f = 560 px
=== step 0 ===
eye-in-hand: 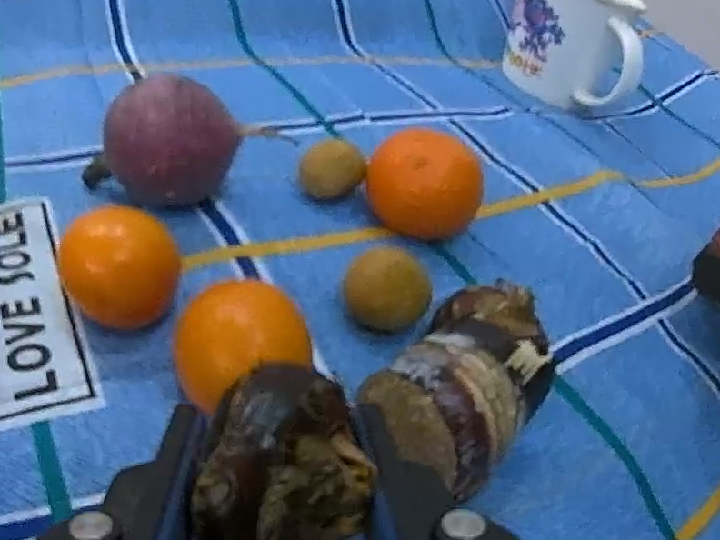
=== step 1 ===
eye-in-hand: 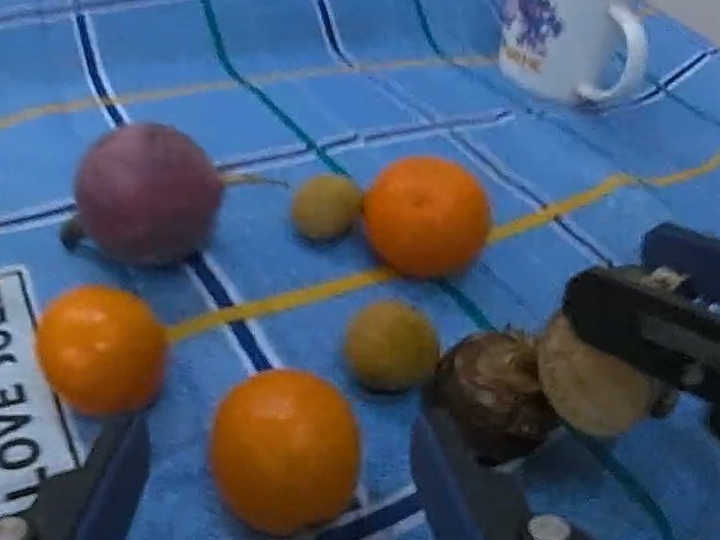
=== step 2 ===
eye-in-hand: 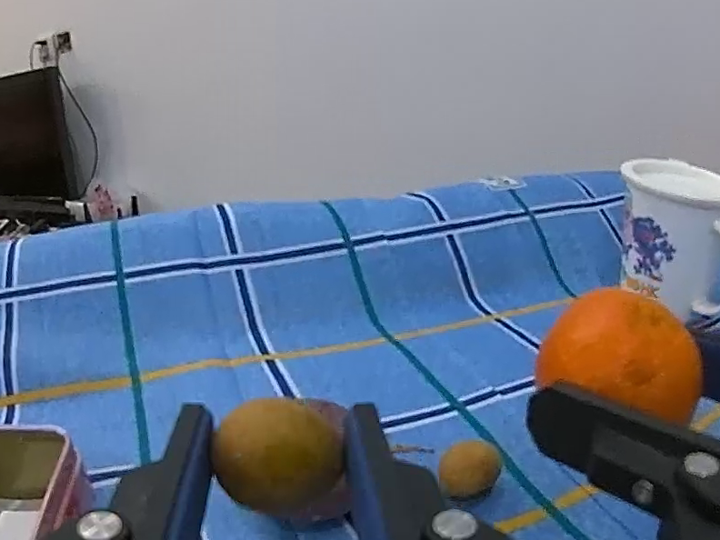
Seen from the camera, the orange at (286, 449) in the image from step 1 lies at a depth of 0.117 m.
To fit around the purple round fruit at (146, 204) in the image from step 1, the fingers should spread 0.048 m.
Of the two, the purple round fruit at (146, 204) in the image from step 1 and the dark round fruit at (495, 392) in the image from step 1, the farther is the purple round fruit.
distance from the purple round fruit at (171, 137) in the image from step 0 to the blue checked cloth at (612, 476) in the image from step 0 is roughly 0.180 m
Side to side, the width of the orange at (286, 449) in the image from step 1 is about 0.035 m.
